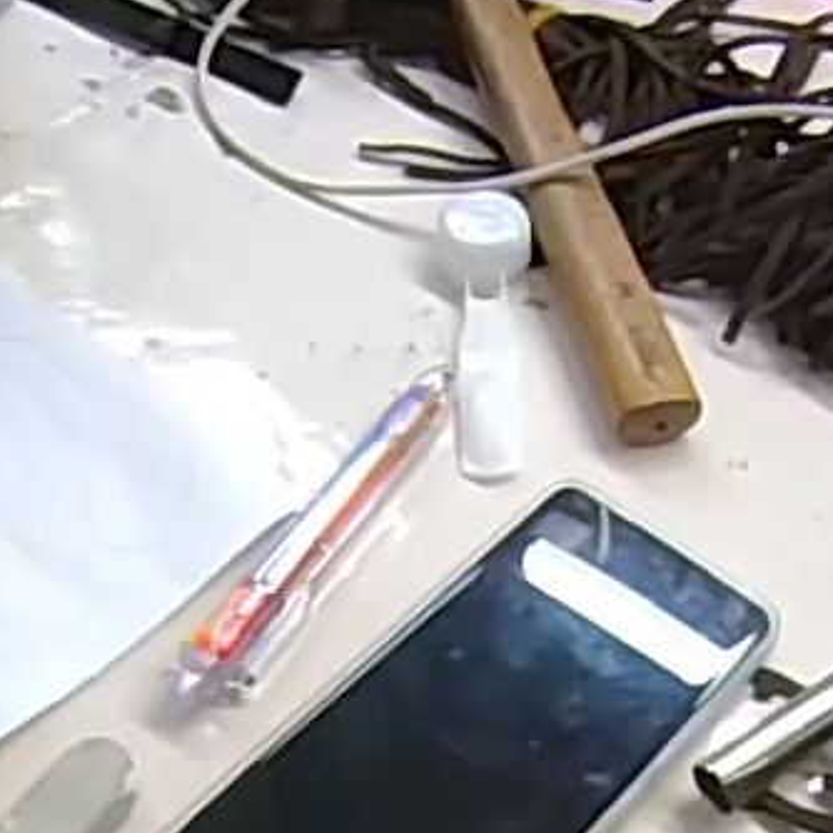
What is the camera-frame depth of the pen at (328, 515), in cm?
40.2
